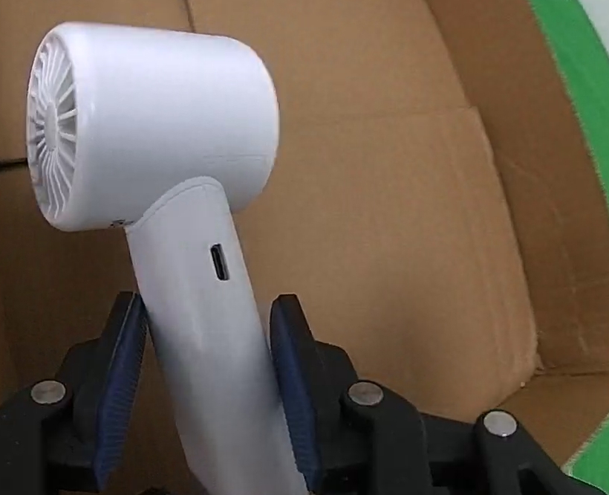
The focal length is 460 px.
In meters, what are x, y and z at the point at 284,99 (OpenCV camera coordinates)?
(-0.008, -0.067, 0.200)

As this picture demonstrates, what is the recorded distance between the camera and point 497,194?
0.841ft

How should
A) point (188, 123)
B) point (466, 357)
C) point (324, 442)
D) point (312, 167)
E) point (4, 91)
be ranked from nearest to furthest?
point (324, 442) → point (188, 123) → point (4, 91) → point (312, 167) → point (466, 357)

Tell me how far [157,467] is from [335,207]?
131 mm

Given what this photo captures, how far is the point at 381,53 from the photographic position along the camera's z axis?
9.28 inches

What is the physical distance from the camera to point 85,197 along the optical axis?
0.090 meters

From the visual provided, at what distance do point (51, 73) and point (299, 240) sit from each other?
0.402ft

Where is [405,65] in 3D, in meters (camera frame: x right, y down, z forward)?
(0.061, -0.101, 0.243)

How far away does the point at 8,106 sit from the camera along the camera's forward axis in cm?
14.3

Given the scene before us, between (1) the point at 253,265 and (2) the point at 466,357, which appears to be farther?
(2) the point at 466,357

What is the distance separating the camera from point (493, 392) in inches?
9.16

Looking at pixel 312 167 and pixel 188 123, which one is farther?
pixel 312 167

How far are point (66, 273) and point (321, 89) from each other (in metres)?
0.143

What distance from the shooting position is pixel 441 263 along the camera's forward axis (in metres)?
0.226

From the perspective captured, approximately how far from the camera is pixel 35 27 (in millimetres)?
152

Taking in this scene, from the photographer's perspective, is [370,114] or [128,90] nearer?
[128,90]

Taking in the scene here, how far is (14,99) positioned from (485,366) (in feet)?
0.854

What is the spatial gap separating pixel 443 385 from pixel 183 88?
18.8 centimetres

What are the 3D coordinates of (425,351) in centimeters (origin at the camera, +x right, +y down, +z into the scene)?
(6.0, 5.1, 21.4)

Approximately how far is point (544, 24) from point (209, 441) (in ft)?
1.589

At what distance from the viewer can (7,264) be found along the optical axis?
0.135m

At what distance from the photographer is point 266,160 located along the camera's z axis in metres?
0.116

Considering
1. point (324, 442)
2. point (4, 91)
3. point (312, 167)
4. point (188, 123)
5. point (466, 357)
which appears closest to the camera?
point (324, 442)
